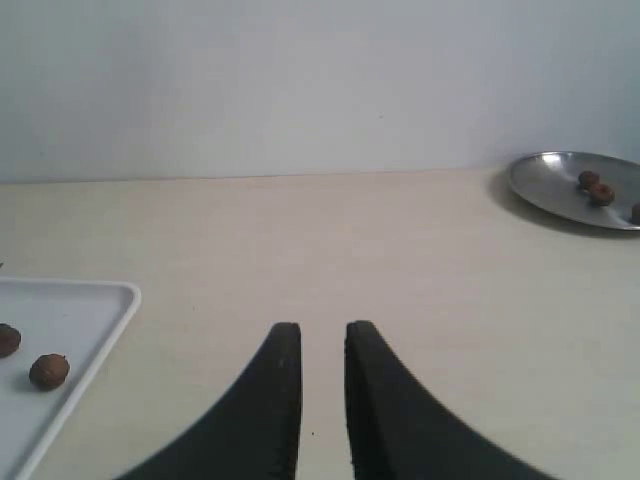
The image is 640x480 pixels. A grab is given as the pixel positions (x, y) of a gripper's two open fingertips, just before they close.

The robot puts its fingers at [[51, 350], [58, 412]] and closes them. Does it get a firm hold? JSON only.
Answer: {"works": true}

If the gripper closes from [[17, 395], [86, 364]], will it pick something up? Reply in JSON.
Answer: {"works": true}

